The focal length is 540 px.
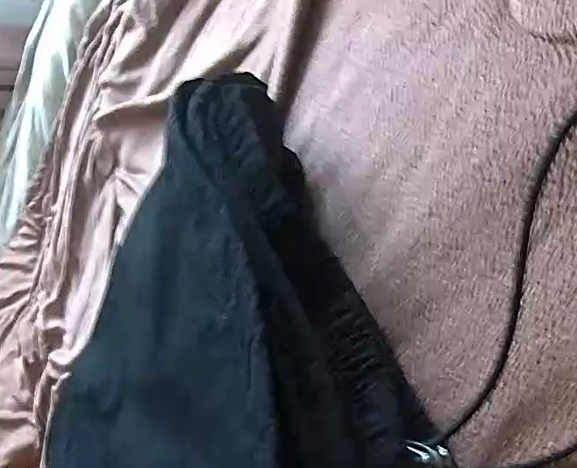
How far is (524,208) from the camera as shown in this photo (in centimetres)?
13.7

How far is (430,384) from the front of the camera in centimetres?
15.3

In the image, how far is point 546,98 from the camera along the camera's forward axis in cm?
13.6

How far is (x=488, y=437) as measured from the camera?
131 millimetres

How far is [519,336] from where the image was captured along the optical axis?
5.13 inches

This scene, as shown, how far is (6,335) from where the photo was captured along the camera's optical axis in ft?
3.326

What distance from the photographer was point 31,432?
86.5 cm

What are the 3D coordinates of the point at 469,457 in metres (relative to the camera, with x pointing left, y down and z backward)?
(-0.049, 0.058, -0.135)

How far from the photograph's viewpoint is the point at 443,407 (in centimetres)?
14.7

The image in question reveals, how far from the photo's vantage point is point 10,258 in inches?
44.43
